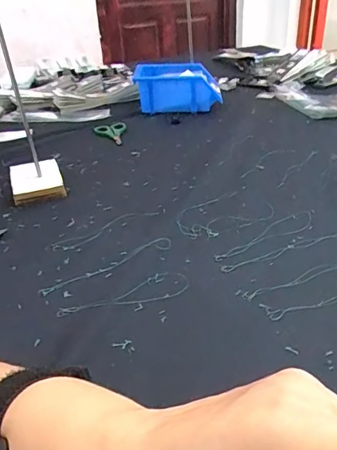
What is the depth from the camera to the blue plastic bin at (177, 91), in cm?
92.5
